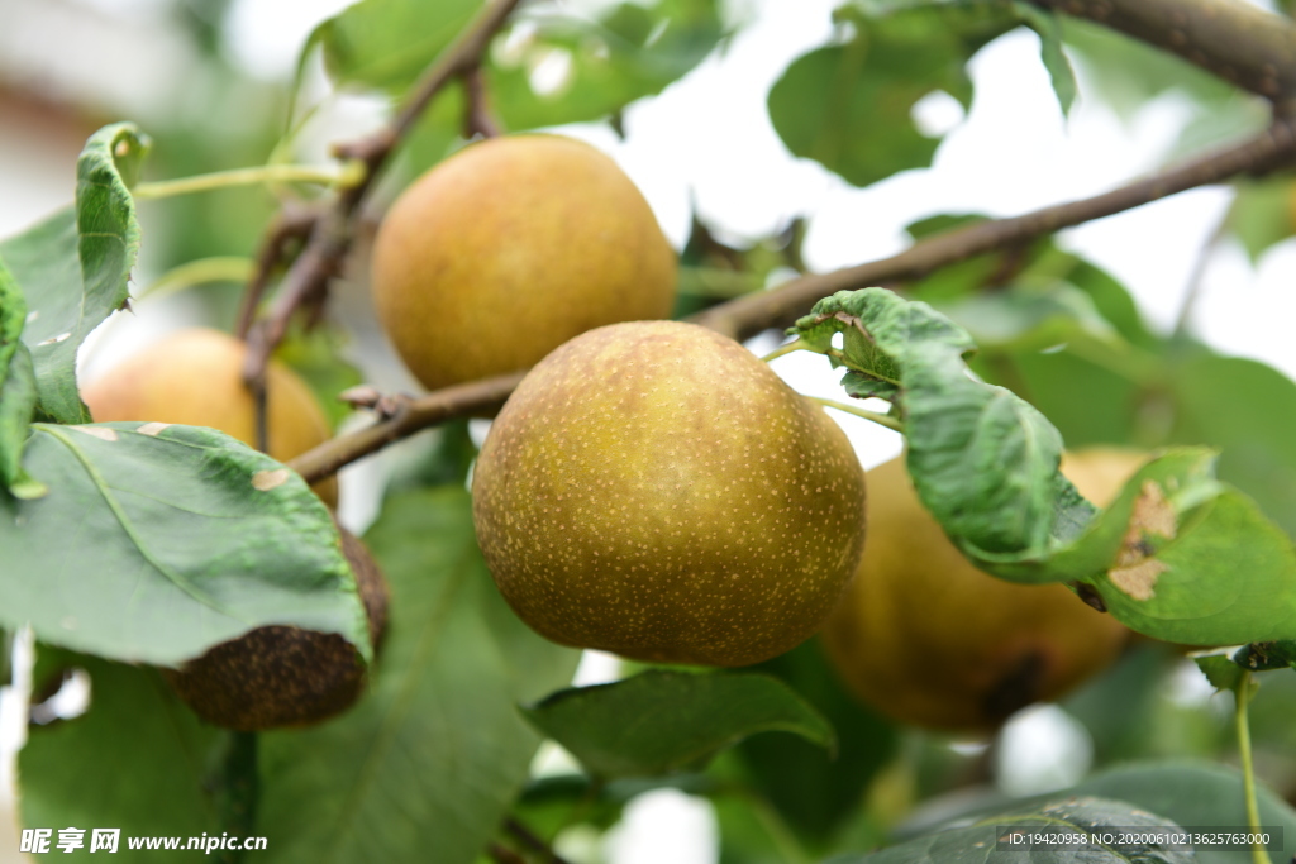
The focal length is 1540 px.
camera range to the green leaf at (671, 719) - 348 millimetres.
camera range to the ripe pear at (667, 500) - 287 millimetres.
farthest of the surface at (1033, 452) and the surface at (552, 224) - The surface at (552, 224).
